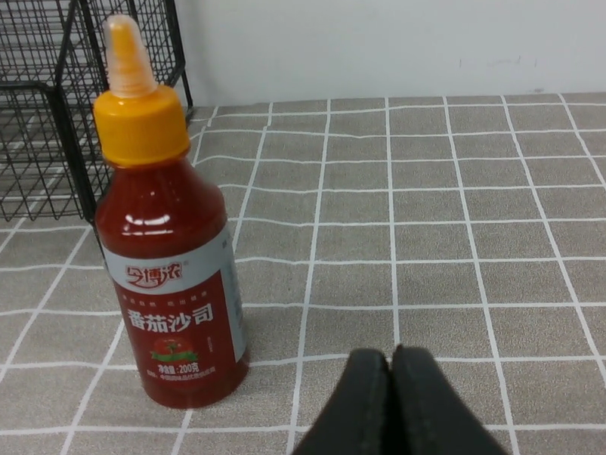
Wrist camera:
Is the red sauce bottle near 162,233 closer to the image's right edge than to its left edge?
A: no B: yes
A: no
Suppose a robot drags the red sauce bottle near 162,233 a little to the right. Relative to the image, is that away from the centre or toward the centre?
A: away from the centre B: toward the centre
B: toward the centre
